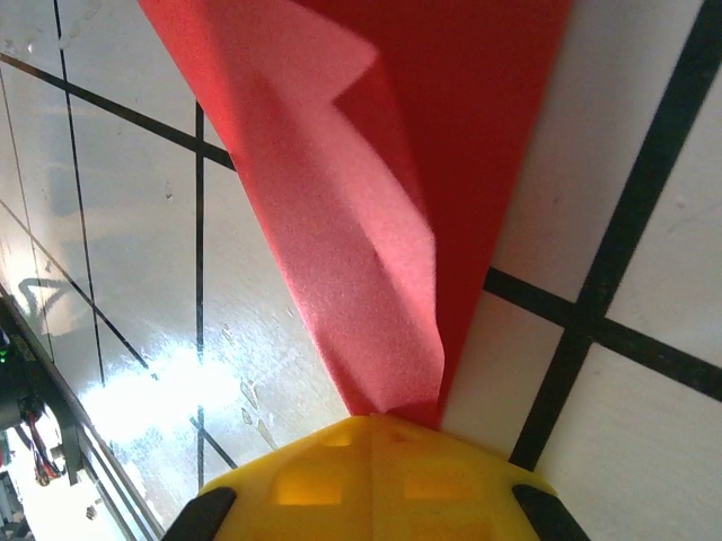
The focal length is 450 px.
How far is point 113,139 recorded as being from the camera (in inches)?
6.03

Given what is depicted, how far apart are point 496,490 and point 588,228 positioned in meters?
0.038

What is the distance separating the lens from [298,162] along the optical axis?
84 millimetres

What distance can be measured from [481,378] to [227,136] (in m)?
0.073

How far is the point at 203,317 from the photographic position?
138 mm

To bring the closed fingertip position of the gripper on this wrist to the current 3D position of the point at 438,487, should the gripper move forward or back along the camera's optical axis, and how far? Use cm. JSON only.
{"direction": "back", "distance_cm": 2.3}

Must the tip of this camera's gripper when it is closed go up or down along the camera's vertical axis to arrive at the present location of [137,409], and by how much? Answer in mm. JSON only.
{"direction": "down", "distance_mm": 29}

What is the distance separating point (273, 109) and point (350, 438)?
0.206ft

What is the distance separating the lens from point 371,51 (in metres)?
0.066

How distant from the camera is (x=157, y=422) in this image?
19.2cm

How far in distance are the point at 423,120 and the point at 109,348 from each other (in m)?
0.207

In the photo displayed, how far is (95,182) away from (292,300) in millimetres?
122

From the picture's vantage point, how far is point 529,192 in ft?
0.201

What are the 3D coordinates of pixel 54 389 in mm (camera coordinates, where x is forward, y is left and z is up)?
(329, 228, -85)

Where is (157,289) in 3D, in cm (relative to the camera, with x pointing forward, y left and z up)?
(15.7, 7.2, -0.5)

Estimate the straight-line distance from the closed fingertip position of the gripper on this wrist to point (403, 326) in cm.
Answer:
3.0

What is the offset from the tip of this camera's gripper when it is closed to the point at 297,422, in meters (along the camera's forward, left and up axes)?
(0.023, 0.019, -0.004)

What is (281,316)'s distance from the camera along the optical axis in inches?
4.30

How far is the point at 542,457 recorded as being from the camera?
0.070m

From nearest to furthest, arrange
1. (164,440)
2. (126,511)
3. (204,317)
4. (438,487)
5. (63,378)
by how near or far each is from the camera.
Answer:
(438,487) → (204,317) → (164,440) → (126,511) → (63,378)

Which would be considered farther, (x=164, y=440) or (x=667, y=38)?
(x=164, y=440)

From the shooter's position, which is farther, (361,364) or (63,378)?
(63,378)

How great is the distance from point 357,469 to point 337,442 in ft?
0.034

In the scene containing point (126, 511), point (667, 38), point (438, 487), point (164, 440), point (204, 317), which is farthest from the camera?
point (126, 511)

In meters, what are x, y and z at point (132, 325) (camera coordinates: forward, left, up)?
(0.185, 0.095, -0.021)

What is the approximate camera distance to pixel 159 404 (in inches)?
7.27

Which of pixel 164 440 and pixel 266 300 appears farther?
pixel 164 440
